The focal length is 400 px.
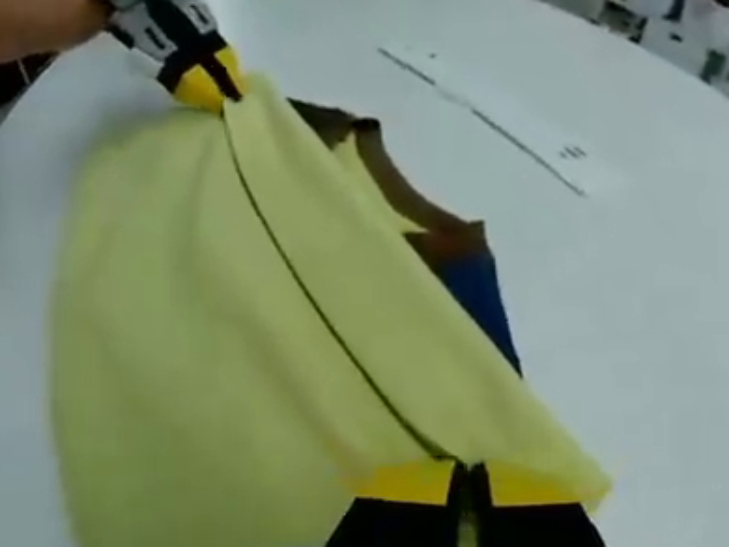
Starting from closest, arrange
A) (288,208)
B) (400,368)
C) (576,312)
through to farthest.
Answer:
(400,368) → (576,312) → (288,208)

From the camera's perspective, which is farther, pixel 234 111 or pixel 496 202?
pixel 234 111

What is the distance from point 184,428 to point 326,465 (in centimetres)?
5.2

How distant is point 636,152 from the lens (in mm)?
253

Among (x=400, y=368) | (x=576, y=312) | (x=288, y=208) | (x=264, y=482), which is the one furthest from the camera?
(x=288, y=208)

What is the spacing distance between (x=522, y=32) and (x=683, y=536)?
2.014 feet

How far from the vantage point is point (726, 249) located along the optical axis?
18.0cm

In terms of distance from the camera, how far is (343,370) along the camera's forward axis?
0.135 metres

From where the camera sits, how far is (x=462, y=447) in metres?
0.109

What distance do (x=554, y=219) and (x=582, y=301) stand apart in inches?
2.24

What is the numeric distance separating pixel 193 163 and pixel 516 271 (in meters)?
0.200

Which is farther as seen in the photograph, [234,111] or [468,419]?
[234,111]

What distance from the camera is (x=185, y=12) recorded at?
24.9 centimetres

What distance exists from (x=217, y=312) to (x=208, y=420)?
45 mm

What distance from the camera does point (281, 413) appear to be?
0.125m

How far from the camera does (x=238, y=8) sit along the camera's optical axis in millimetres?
604

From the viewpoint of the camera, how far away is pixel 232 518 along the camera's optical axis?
0.330 ft

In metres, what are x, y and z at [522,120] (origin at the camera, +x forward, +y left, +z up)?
(0.273, -0.118, 0.120)

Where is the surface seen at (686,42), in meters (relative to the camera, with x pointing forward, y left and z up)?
(1.202, -1.484, 1.177)

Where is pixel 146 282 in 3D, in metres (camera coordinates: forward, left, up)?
(0.164, 0.102, -0.004)

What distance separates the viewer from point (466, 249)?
171 mm

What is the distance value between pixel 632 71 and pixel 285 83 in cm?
46.5

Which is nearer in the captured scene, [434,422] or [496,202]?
[434,422]
